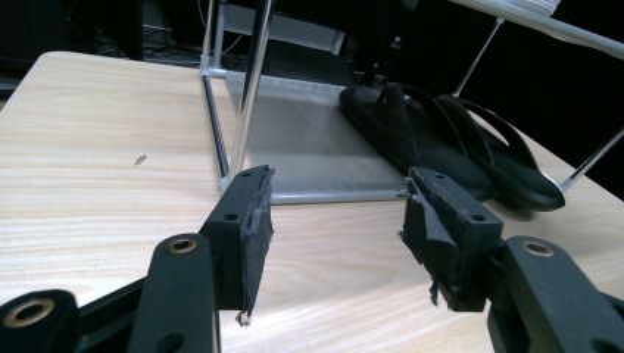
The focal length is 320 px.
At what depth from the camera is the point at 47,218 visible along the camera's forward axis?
0.694 ft

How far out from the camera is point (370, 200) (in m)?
0.322

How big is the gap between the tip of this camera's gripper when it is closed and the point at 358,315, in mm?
137

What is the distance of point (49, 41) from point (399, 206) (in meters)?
1.589

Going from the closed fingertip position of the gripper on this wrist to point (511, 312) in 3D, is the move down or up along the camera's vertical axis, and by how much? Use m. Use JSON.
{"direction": "down", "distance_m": 0.021}

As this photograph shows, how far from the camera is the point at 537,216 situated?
1.295 ft

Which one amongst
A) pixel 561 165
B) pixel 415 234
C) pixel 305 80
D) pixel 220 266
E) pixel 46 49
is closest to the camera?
pixel 220 266

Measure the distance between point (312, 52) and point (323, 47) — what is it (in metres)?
0.491

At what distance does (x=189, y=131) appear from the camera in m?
0.330

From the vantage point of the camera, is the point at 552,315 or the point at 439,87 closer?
the point at 552,315

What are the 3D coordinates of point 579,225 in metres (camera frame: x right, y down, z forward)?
(0.343, 0.063, 0.407)

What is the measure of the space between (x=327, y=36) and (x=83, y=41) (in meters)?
1.228

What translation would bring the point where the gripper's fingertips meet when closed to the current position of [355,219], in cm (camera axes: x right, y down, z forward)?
(3.0, 3.2, 18.0)

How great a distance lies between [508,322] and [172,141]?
1.011ft

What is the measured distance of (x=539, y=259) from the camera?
2.48 inches

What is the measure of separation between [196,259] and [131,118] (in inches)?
12.27

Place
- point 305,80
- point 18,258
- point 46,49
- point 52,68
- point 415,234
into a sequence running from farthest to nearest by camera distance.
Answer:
point 46,49
point 305,80
point 52,68
point 18,258
point 415,234

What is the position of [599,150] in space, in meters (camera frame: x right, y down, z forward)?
(0.377, -0.034, 0.415)

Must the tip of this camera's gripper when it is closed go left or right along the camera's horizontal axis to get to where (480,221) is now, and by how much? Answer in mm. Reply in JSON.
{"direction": "right", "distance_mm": 30}

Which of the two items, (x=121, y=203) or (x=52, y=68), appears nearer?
(x=121, y=203)

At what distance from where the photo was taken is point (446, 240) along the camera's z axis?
0.077 m

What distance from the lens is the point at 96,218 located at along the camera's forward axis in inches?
8.72

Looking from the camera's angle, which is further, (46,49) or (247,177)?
(46,49)

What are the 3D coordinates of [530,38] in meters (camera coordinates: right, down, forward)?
(0.780, -0.493, 1.131)

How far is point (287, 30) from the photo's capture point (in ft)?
5.281

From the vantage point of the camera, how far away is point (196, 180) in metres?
0.278

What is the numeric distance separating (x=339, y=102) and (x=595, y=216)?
392mm
